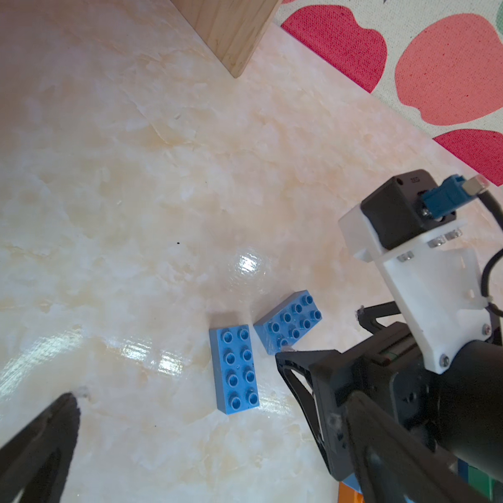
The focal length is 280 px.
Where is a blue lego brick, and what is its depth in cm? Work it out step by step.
Position in the image: (234, 386)
Edge pixels: (213, 372), (254, 367)
Apparent span = √((254 - 213)² + (372 - 367)²) = 41 px
Physical span ≈ 3.5 cm
Distance = focal length × physical span / apparent span = 280 × 3.5 / 41 = 23.9 cm
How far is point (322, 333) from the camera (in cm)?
30.3
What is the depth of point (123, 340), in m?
0.23
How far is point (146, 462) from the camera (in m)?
0.21
